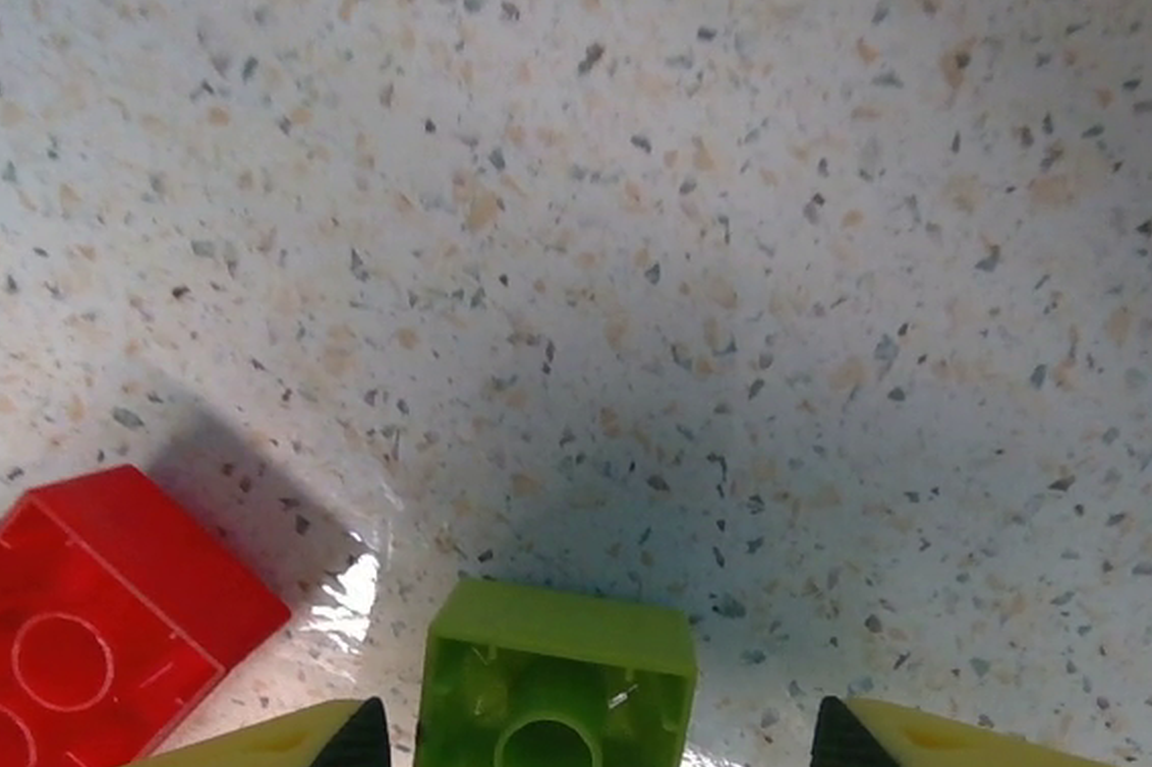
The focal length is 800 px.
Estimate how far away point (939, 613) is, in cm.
11.2
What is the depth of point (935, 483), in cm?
10.9
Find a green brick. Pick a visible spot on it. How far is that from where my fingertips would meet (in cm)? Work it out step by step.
Where the fingertips would meet: pixel (601, 739), depth ≈ 9.3 cm
Green brick: pixel (556, 694), depth ≈ 9.6 cm
Ahead = object depth − fingertip depth = 9.6 − 9.3 = 0.3 cm
Right of the fingertips ≈ -0.5 cm
Down from the fingertips ≈ -0.4 cm
Distance = √(ahead² + right² + down²) = √(0.3² + (-0.5)² + (-0.4)²) = 0.7 cm
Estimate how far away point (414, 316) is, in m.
0.11
